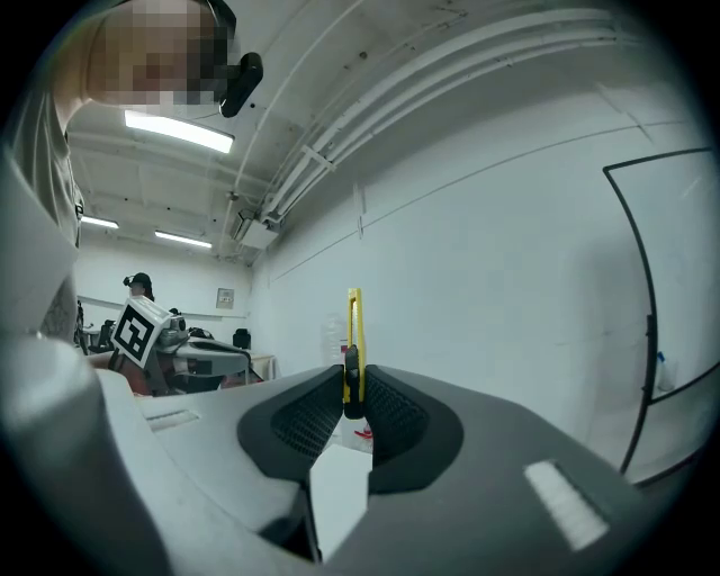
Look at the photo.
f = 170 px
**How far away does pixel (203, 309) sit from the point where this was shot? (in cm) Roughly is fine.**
Estimated at 340cm.

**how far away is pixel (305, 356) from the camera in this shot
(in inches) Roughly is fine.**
Approximately 76in.

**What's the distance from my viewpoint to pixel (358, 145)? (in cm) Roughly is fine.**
124cm.

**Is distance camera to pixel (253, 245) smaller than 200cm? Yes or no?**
no

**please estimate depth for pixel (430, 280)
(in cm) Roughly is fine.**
103cm, roughly.

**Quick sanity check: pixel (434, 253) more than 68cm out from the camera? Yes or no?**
yes

